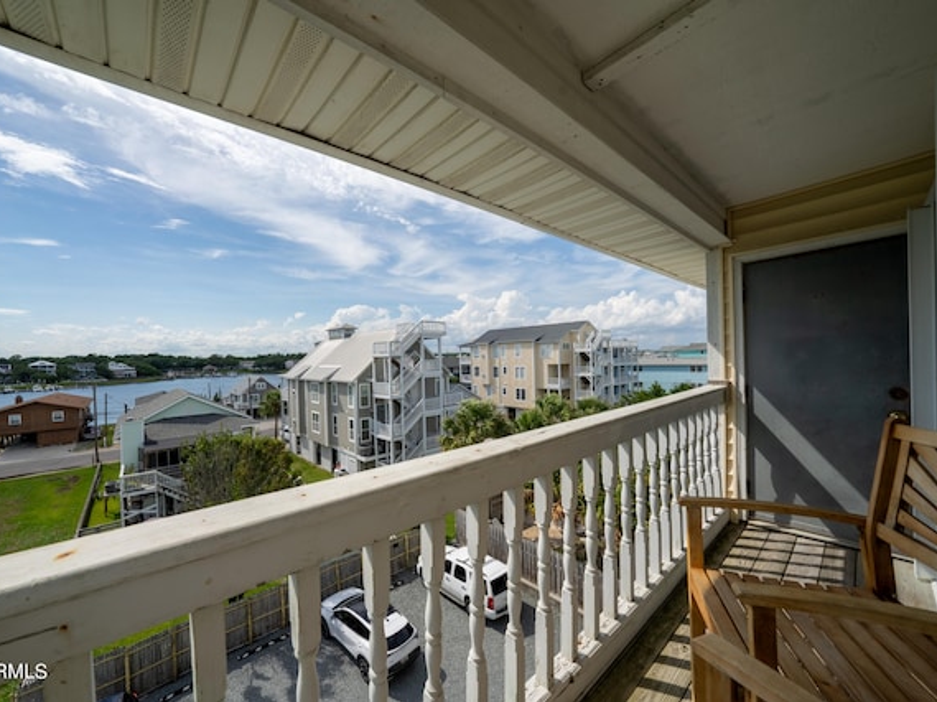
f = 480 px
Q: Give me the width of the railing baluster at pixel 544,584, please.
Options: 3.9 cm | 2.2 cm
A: 3.9 cm
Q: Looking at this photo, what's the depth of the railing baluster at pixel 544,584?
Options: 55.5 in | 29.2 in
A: 55.5 in
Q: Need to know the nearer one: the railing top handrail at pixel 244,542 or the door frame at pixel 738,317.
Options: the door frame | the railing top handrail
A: the railing top handrail
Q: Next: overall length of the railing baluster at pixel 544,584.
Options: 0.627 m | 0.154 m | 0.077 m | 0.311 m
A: 0.627 m
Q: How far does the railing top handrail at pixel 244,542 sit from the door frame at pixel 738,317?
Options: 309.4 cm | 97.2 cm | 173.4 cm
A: 309.4 cm
